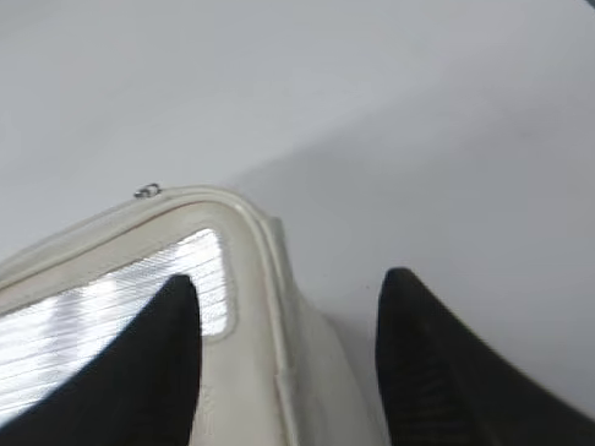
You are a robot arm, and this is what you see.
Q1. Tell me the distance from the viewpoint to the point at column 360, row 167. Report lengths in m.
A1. Somewhere near 0.341 m.

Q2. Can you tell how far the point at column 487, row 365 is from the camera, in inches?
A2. It's 3.3 in away.

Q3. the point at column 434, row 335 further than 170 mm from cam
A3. no

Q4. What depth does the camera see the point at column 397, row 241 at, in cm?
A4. That's 31.2 cm.

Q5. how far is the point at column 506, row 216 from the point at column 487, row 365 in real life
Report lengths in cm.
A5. It comes to 23.2 cm.

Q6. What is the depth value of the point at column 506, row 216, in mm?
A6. 302 mm, roughly.

